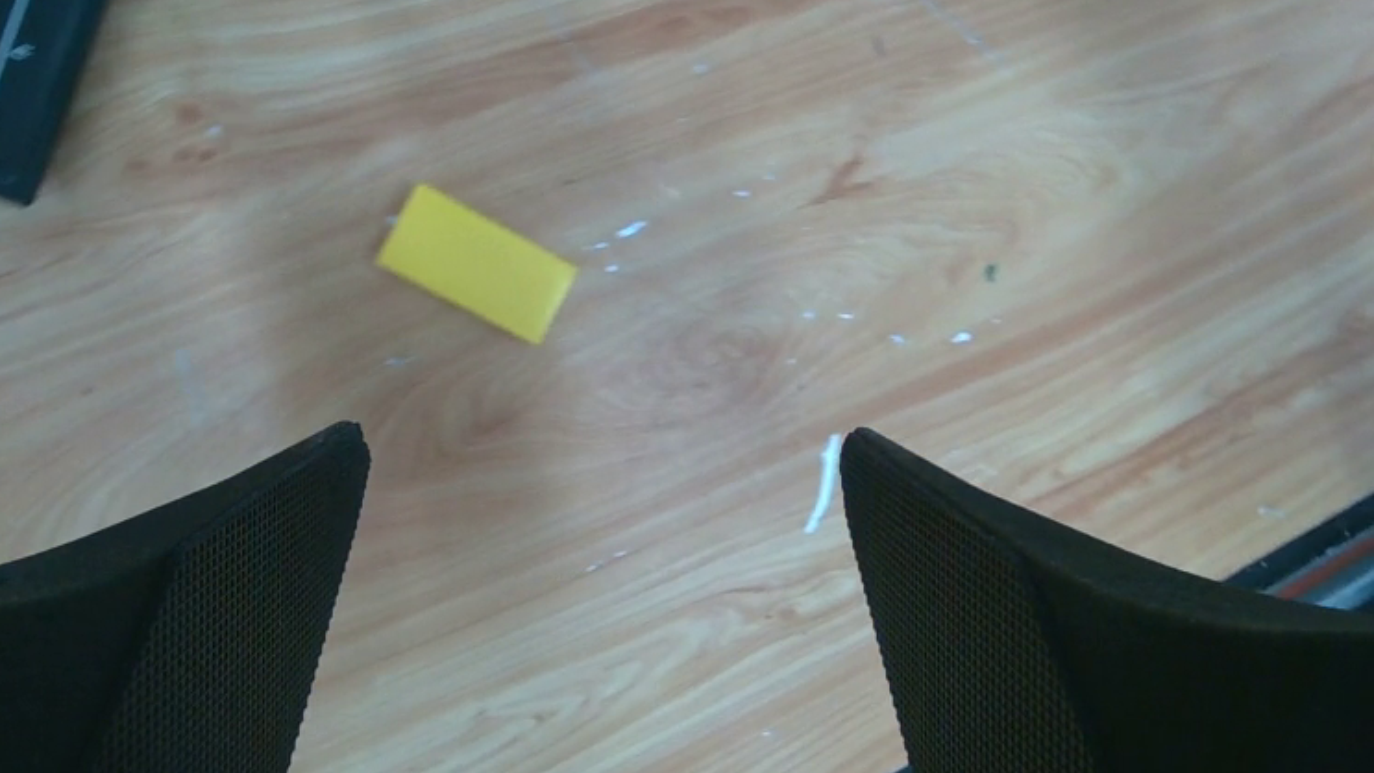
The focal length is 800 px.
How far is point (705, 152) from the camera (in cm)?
24.8
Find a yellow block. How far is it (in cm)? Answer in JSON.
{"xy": [450, 250], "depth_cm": 21.8}
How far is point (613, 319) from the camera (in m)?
0.244
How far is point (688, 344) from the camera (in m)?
0.251
